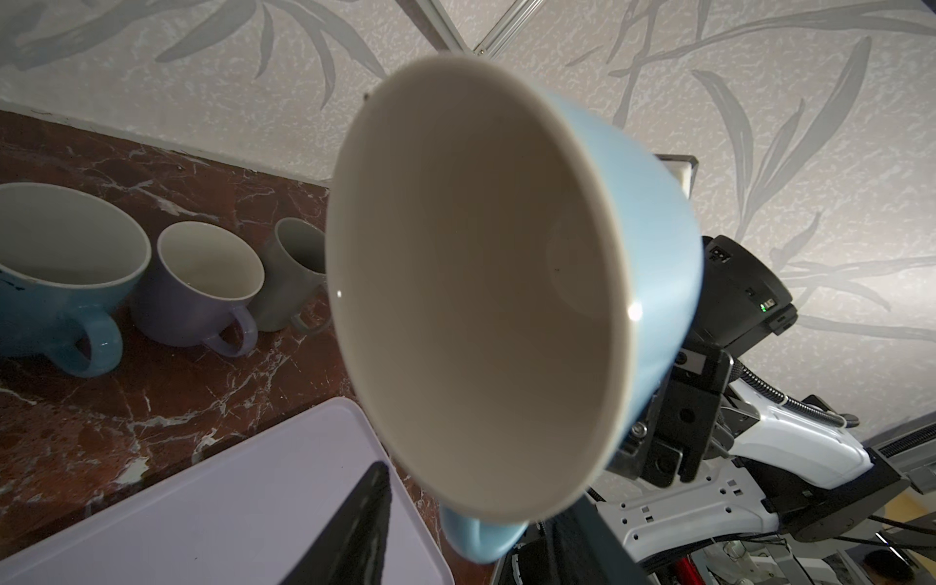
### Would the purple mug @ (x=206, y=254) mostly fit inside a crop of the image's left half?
Yes

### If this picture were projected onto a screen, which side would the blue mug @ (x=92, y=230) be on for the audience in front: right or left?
Left

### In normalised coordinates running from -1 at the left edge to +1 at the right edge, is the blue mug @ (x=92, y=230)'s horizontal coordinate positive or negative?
Negative

